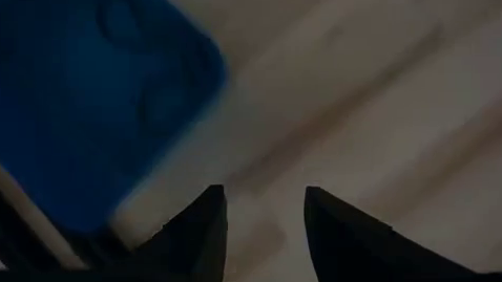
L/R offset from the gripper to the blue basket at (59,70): 14 cm left.
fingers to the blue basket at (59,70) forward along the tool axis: 14 cm.
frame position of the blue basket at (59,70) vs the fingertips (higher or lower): Higher.
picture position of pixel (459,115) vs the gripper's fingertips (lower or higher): Higher.
